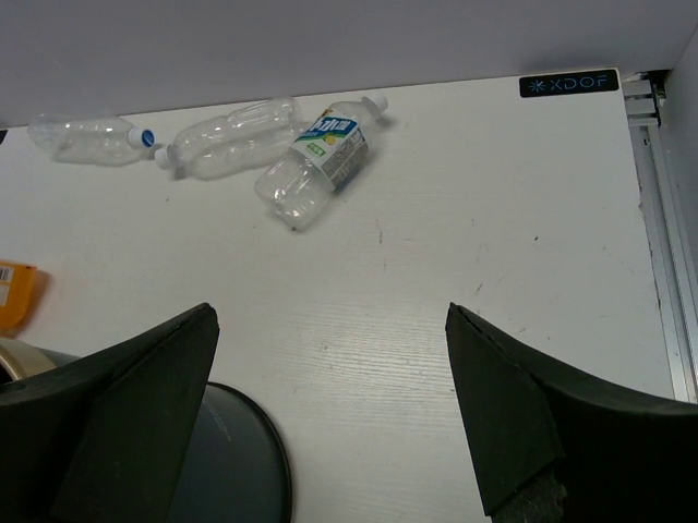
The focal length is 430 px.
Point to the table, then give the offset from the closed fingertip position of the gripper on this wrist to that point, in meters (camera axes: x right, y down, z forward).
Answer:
(333, 414), offset (-0.010, 0.134, 0.289)

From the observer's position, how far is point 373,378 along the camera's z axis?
442mm

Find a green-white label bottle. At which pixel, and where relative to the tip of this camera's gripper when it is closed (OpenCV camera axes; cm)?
[321,155], offset (-2.6, -14.6, 34.0)

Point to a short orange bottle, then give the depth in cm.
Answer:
(15, 293), 55.6 cm

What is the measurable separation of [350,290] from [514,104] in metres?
0.309

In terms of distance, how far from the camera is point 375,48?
0.529 metres

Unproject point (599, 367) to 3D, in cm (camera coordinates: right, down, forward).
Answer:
(23.4, 9.3, 39.6)

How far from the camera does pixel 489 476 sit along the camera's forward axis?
0.106m

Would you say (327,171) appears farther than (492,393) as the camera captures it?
Yes

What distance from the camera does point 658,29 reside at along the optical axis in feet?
1.529

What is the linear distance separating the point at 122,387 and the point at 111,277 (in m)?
0.566

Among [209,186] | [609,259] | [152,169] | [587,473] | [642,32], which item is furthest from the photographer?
[152,169]

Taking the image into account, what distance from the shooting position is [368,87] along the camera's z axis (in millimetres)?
590

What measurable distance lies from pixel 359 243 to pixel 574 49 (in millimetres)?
342

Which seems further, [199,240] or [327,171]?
[199,240]

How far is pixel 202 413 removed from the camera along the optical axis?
333mm

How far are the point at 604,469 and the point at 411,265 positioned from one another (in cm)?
42.2

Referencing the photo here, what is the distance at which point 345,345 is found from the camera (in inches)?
18.23

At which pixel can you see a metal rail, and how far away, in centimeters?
(653, 218), 44.5 centimeters

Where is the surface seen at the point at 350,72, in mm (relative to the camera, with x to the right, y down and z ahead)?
(2, -262, 569)

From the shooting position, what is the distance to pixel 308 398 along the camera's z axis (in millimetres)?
451
